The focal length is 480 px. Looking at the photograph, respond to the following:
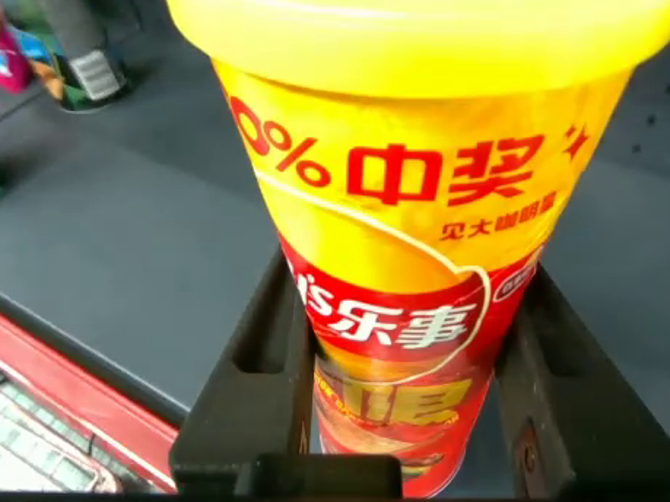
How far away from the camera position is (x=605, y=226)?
1.019ft

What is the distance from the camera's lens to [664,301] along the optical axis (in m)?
0.27

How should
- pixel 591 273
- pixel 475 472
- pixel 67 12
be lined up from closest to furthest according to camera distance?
pixel 475 472
pixel 591 273
pixel 67 12

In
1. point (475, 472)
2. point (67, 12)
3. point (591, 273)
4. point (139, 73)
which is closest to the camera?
point (475, 472)

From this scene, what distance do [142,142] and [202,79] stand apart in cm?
9.6

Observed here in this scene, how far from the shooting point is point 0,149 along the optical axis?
400 mm

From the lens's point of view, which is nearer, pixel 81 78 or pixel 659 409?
pixel 659 409

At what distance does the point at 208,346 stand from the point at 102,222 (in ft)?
0.44

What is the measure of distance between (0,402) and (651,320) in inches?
55.22

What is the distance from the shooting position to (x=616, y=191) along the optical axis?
0.33m

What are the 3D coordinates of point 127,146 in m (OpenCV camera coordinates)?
(-0.165, -0.084, 0.396)

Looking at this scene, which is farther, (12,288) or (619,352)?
(12,288)

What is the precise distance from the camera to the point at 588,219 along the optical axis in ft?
1.03

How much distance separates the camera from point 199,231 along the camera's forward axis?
0.33 m

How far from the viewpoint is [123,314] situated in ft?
0.96

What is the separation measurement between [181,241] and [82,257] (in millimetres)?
64

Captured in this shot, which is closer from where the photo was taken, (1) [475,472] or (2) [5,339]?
(1) [475,472]

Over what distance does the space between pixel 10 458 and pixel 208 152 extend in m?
1.14

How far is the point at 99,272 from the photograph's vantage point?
316mm

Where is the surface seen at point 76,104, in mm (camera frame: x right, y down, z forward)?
(-215, -123, 414)

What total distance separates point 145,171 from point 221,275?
12.5cm

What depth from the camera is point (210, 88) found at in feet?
1.45

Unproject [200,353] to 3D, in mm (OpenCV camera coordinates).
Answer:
(-74, 58, 274)
